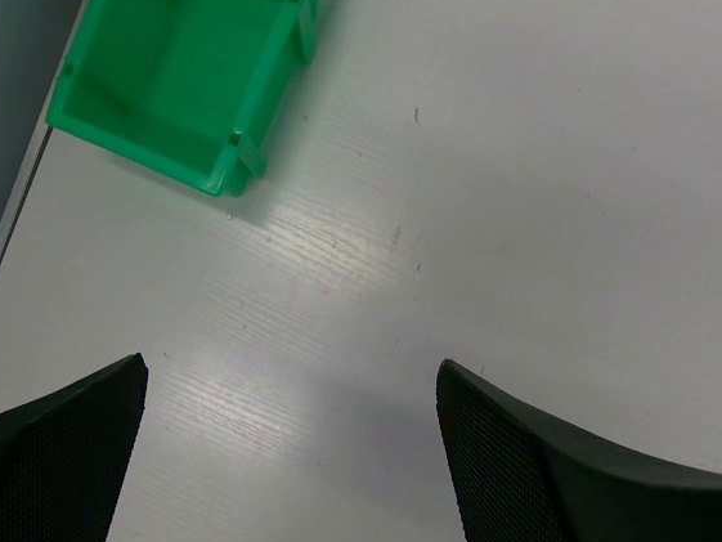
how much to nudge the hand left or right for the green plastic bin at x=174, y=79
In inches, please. 3.9 in to the left or so.
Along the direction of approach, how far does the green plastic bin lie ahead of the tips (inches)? Around 11.3 in forward.
